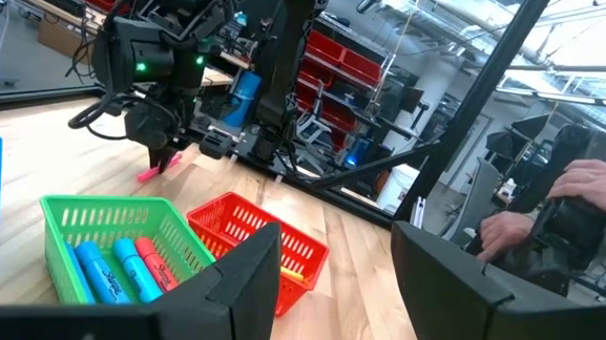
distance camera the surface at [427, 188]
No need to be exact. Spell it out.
seventy-eight centimetres
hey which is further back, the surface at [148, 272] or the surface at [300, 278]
the surface at [300, 278]
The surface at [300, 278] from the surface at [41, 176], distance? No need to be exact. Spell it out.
thirty-three centimetres
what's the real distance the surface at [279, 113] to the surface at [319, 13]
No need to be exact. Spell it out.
twenty centimetres
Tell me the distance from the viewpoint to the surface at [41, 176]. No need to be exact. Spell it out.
forty centimetres
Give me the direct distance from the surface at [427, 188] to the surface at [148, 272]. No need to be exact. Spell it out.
sixty-four centimetres
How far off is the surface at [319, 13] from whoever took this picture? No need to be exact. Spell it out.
sixty-one centimetres
